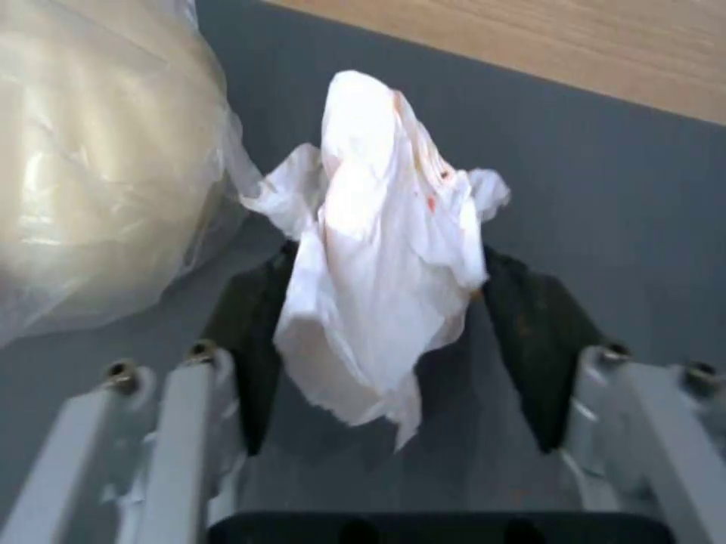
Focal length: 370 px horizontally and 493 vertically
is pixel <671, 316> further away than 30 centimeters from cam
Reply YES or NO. NO
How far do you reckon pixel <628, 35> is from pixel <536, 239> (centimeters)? 12.1 centimeters
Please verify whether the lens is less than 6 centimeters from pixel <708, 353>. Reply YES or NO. NO
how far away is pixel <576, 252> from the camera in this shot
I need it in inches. 5.4 inches
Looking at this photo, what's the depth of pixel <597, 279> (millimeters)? 136 millimeters
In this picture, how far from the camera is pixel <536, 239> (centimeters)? 14.1 centimeters
